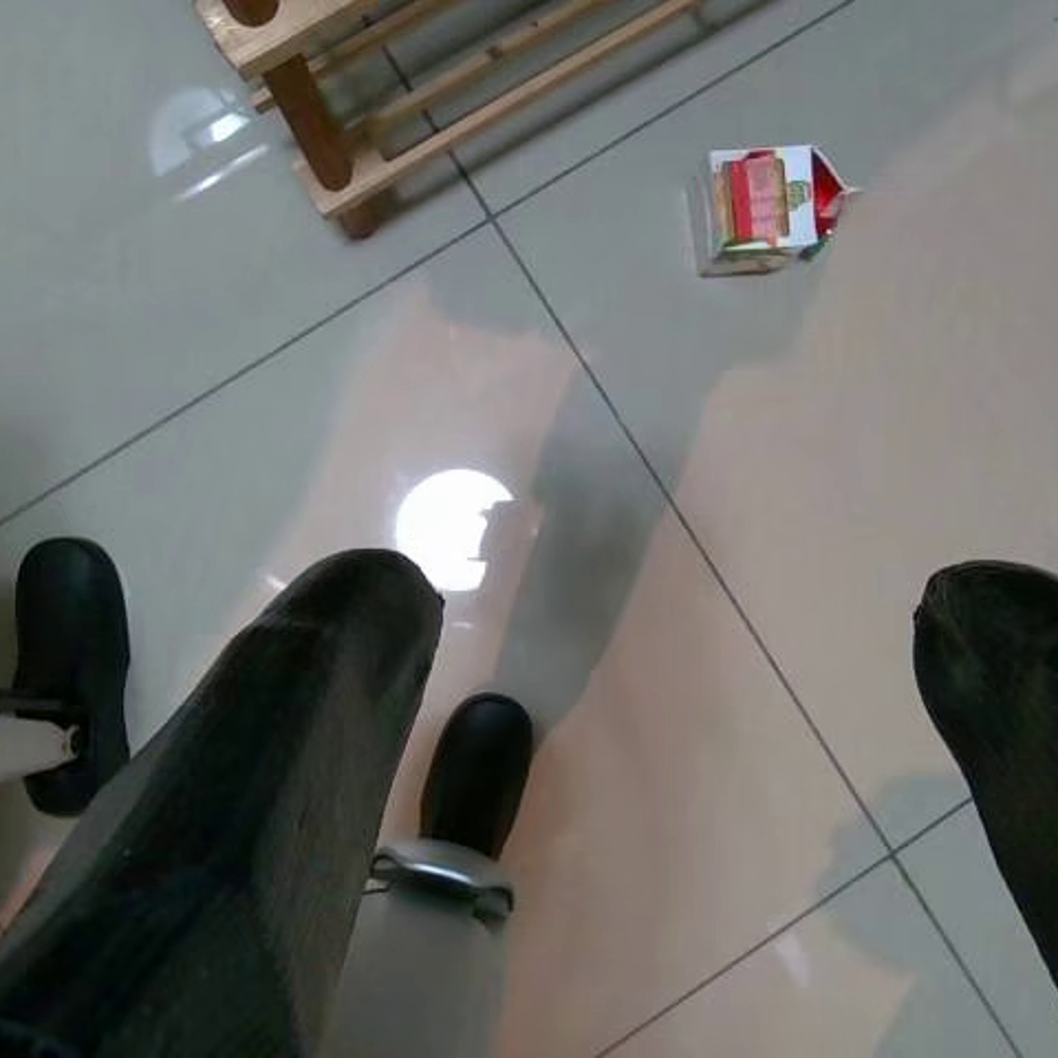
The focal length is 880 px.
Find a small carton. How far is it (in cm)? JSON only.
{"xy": [763, 203], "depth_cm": 61.3}
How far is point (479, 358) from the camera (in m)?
0.663
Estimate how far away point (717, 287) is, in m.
0.676
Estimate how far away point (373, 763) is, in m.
0.082
